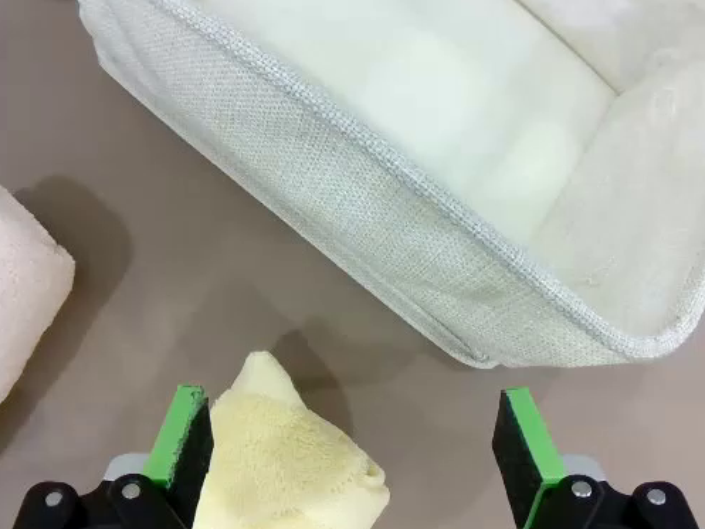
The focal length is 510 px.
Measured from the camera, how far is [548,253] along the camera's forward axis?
24.4 cm

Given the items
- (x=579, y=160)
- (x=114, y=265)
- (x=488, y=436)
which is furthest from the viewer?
(x=579, y=160)

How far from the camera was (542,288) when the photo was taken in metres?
0.130

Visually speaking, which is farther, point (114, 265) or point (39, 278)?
point (114, 265)

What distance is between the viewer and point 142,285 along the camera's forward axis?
0.233 meters

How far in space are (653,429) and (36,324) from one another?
1.105ft

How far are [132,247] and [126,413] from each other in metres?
0.080

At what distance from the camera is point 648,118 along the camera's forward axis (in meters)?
0.236

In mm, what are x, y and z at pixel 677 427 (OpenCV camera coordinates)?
(207, 106, 272)

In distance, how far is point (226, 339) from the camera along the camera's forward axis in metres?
0.237

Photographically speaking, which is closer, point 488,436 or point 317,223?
point 317,223

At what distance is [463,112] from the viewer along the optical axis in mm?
265

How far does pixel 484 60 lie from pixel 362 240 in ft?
0.497

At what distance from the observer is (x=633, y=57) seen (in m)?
0.258

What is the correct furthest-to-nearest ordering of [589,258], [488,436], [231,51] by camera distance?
[488,436] > [589,258] > [231,51]

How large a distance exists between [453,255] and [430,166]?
0.121m

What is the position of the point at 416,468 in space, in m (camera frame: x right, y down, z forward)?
(0.032, 0.103, 0.245)

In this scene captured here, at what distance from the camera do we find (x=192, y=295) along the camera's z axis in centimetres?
23.6

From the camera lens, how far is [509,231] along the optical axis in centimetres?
26.3

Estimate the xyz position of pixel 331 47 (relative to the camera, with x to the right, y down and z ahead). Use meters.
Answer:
(-0.012, -0.115, 0.256)

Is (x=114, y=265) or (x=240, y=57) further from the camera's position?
(x=114, y=265)

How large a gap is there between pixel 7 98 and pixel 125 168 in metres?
0.089

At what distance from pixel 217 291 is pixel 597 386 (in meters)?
0.213
